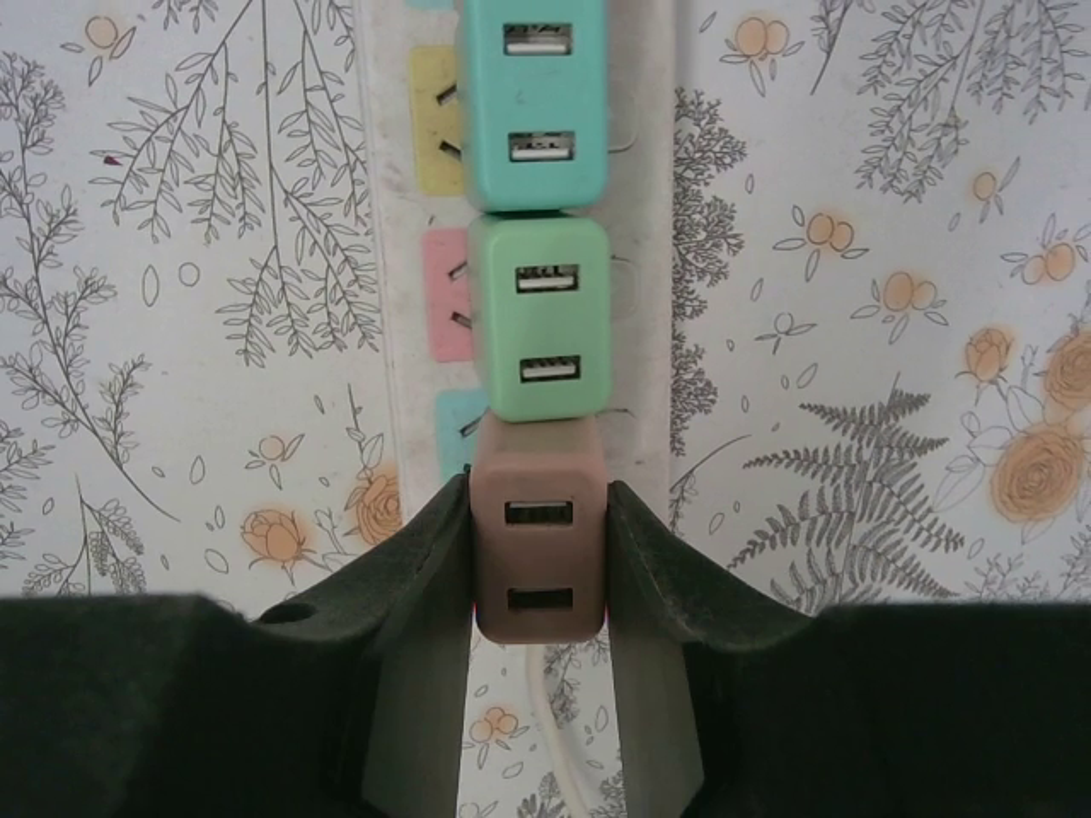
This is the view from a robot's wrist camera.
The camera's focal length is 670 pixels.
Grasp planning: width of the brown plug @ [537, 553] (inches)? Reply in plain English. That'd be about 0.8 inches.
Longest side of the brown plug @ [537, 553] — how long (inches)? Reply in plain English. I make the brown plug @ [537, 553] about 1.7 inches.
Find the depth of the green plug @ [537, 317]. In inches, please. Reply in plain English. I'd estimate 5.1 inches.
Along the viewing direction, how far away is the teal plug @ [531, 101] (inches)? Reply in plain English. Depth: 4.7 inches.
